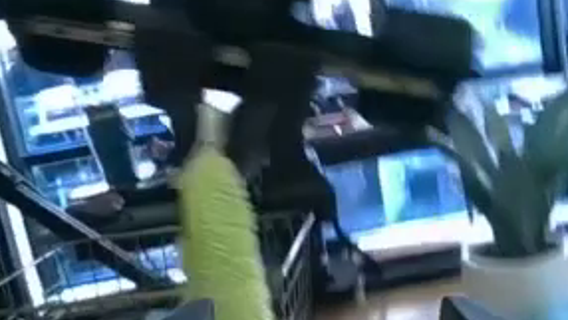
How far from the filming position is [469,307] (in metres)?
0.098

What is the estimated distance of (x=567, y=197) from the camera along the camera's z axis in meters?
0.590

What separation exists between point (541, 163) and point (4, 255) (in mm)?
609

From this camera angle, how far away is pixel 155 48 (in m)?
0.259

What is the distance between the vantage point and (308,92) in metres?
0.262

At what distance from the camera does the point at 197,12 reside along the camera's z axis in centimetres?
25.3

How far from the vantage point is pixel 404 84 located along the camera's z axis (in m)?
0.268

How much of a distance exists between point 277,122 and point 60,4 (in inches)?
3.90

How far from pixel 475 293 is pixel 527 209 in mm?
91

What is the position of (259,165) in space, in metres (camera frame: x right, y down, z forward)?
(-0.010, 0.003, 0.262)

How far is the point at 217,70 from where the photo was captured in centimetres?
25.9

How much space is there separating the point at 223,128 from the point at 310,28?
0.170 feet

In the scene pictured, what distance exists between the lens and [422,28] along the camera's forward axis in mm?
267

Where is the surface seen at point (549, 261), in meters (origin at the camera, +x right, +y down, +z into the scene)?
(0.234, 0.090, 0.565)

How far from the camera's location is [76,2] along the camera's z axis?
261 millimetres

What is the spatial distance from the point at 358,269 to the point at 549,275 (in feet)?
0.854

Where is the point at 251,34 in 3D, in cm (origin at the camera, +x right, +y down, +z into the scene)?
(-1.3, -4.8, 25.3)
